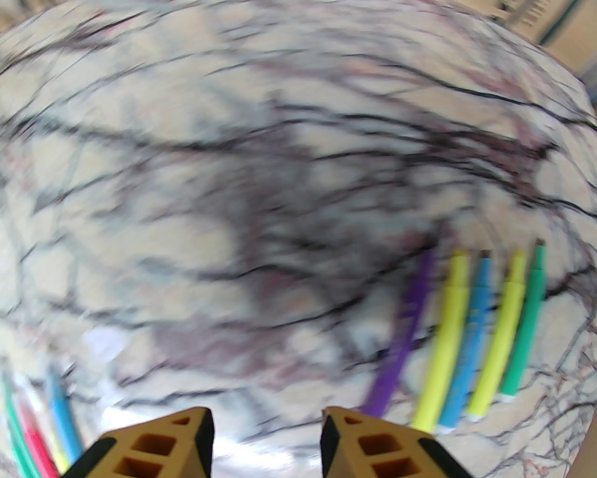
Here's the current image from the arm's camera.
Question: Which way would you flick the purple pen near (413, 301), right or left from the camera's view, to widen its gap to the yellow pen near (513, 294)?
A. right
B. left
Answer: B

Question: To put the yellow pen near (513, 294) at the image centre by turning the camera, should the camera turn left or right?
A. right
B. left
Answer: A

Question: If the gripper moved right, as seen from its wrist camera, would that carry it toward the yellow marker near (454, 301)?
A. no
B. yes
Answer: B

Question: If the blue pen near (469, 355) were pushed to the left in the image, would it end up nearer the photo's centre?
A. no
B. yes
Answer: B

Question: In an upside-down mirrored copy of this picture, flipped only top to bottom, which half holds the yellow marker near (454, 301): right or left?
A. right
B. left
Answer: A

